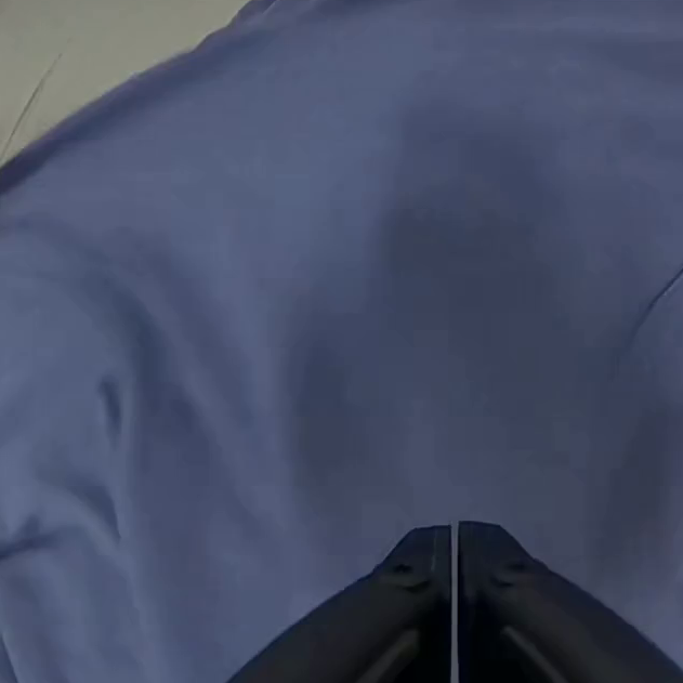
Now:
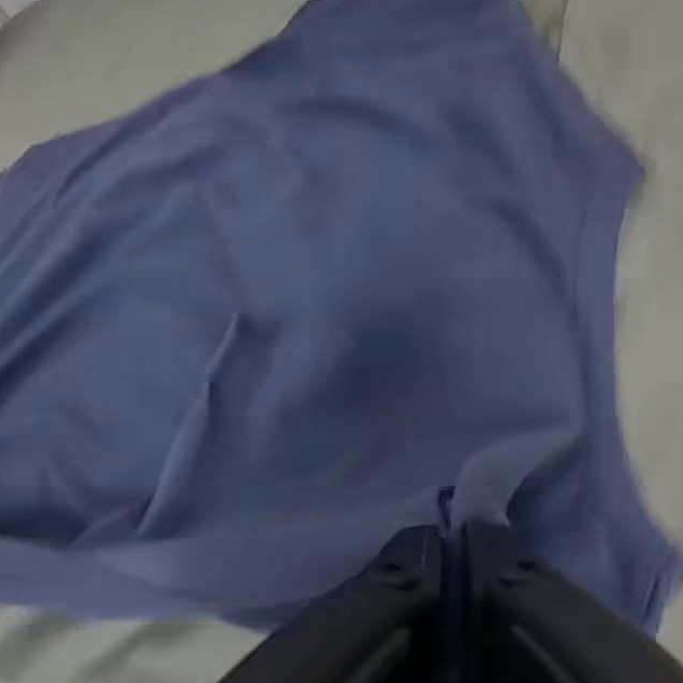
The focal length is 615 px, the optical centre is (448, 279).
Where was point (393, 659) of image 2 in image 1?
on the gripper
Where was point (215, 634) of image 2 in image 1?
out of view
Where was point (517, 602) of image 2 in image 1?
on the gripper
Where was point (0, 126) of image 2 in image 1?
out of view
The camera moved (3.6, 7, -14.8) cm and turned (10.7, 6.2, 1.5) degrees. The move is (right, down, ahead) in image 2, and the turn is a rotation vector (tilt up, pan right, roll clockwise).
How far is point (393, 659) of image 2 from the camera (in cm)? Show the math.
Match in image 1: it moves with the camera, so can't triangulate
Estimated depth ≈ 7.3 cm
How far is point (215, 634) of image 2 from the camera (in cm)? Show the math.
Match in image 1: out of view, so can't triangulate
Estimated depth ≈ 22.5 cm
